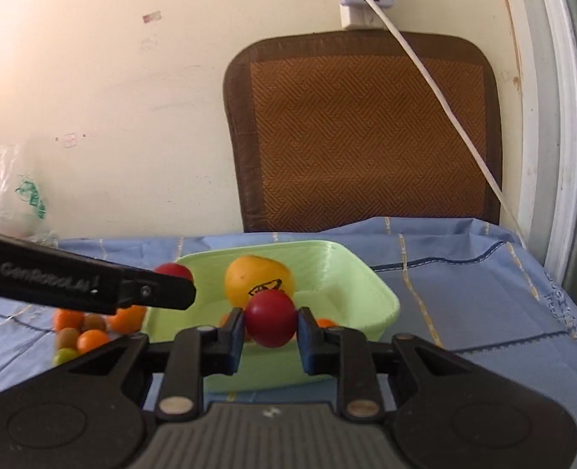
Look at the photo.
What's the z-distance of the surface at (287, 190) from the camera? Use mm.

426

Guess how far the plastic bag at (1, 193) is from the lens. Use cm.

44

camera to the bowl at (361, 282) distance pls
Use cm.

26

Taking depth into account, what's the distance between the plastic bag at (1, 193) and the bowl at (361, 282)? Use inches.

26

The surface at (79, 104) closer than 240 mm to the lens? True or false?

False

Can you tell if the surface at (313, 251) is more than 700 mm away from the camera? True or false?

False

